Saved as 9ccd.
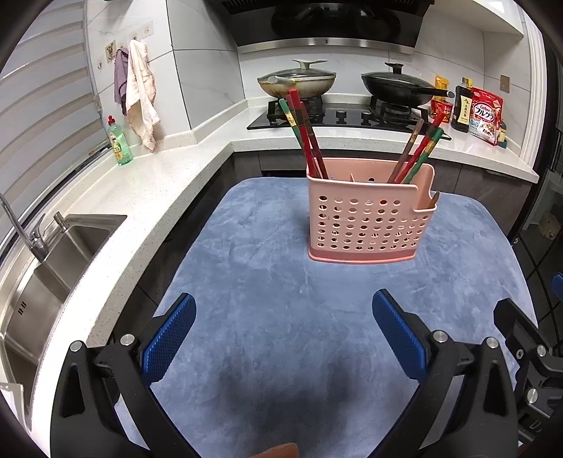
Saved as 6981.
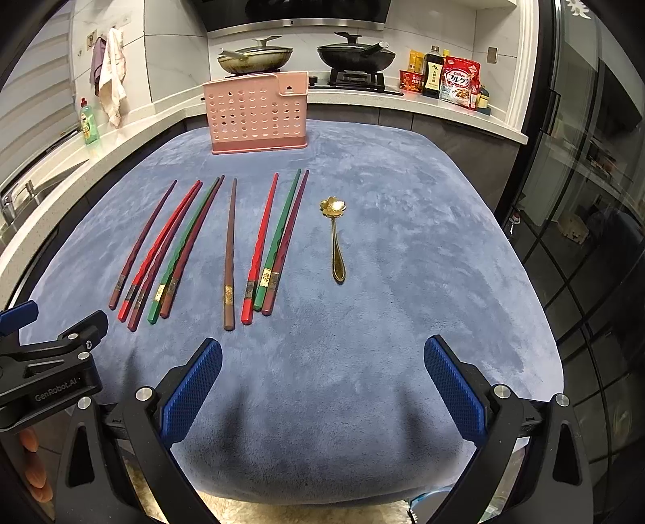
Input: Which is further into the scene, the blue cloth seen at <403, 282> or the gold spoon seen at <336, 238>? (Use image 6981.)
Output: The gold spoon.
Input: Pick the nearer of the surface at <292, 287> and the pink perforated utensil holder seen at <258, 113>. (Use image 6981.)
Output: The surface at <292, 287>.
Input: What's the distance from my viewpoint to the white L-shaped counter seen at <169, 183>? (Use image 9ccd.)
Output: 47 centimeters.
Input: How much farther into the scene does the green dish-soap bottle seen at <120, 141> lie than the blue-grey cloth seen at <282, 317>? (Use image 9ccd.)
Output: 37 centimeters.
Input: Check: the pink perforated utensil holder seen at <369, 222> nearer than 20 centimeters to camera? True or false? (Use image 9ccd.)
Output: False.
